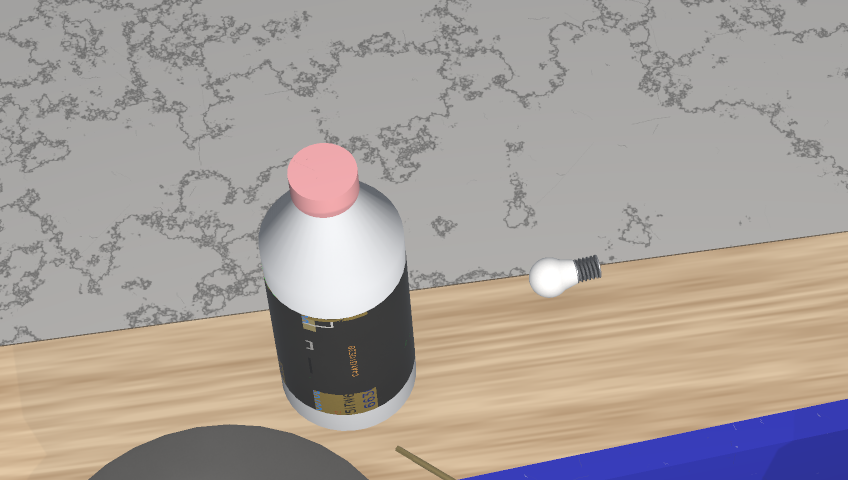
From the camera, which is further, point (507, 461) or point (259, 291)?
point (259, 291)

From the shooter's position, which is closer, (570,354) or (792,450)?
(792,450)

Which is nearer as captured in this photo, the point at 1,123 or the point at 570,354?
the point at 570,354

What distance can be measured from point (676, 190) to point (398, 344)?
3.104 ft

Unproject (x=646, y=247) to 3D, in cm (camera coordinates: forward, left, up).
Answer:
(212.2, -17.5, -0.6)

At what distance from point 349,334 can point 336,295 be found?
3.2 cm

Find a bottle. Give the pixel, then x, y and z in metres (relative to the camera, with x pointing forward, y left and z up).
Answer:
(338, 293), at (1.173, 0.037, -0.023)

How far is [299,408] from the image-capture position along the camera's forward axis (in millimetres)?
1271

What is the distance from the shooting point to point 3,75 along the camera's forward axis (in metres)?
2.24

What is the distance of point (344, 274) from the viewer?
1.17 metres

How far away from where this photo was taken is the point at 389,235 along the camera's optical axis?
1180mm

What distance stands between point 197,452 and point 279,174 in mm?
936

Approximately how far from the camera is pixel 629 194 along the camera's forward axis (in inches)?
84.65

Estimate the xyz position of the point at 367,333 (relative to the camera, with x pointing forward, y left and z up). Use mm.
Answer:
(1204, 25, -42)

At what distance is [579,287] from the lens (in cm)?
130.9

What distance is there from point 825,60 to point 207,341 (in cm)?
103.0

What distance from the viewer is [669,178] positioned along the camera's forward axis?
2157 mm

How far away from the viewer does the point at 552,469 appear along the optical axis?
1.00m
